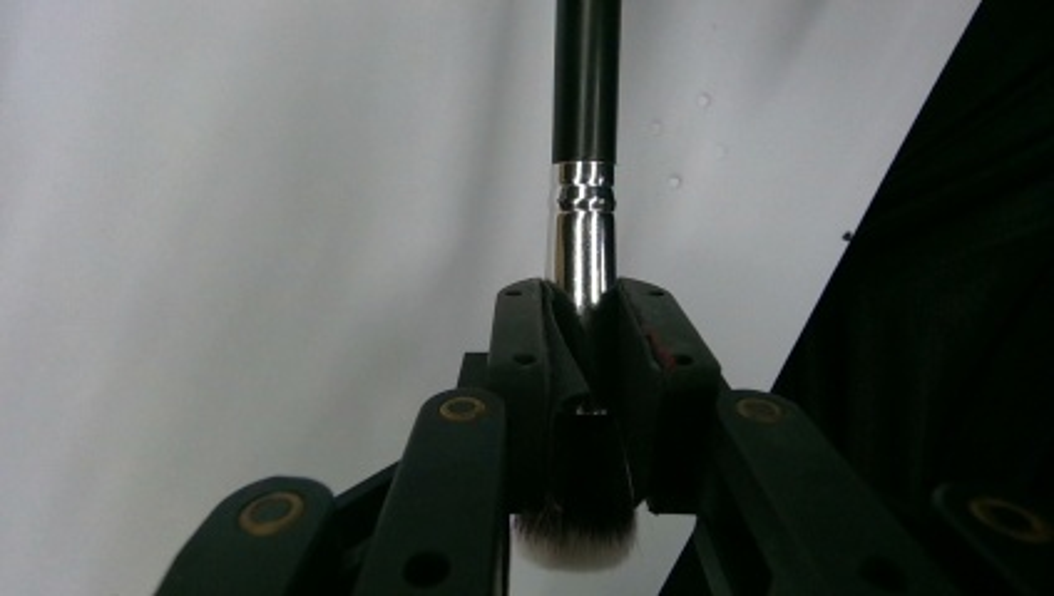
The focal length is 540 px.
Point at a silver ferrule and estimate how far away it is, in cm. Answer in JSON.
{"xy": [580, 234], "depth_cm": 8.4}
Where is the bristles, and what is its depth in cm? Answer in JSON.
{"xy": [572, 535], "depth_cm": 8.5}
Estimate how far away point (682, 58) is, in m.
0.142
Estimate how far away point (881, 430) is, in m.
0.210
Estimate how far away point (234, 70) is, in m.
0.132
